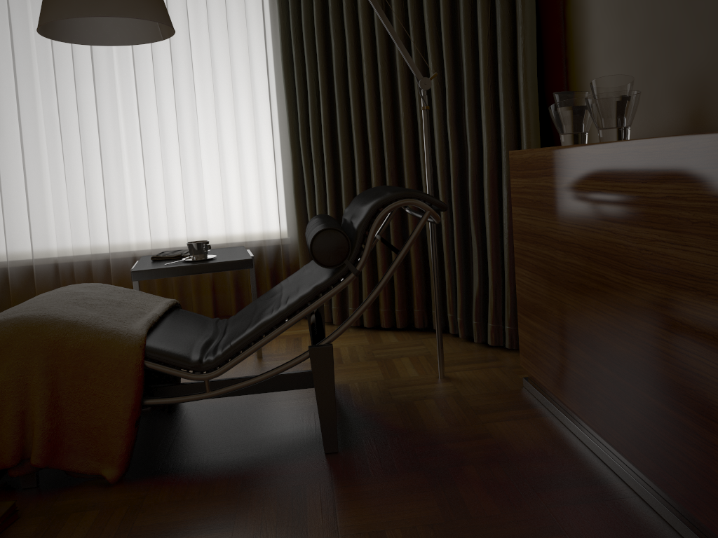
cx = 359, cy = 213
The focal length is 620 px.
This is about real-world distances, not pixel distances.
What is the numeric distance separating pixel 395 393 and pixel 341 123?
4.91 feet

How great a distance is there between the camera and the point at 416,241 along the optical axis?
10.4 feet

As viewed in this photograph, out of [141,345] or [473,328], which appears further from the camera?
[473,328]

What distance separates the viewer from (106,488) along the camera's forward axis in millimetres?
1801

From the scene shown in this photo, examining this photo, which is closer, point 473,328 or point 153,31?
point 153,31

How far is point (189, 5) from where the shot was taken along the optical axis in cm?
358

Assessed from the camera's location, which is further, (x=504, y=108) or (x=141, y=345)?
(x=504, y=108)

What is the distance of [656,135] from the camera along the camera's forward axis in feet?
6.90

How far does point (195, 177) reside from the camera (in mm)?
3631

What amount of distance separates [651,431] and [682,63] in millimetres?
1140

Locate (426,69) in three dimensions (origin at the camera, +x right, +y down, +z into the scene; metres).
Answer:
(0.33, -0.71, 3.05)

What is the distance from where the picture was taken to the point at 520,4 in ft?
8.63

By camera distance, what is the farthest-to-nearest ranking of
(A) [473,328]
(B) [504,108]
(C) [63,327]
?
(A) [473,328] → (B) [504,108] → (C) [63,327]

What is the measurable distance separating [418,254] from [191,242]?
1.13 meters

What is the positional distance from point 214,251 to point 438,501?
5.75 ft

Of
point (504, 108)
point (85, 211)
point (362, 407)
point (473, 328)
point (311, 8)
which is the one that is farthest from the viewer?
point (85, 211)

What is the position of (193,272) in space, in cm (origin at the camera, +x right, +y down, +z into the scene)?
(-70, 25, 261)

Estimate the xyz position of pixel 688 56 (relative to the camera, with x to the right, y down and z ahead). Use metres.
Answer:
(1.01, -0.48, 1.91)

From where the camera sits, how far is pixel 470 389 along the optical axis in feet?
7.79

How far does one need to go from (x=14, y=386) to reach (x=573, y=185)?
1.71 metres

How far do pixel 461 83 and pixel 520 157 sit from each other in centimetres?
88

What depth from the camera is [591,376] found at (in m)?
1.76

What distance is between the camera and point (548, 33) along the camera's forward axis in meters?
2.79
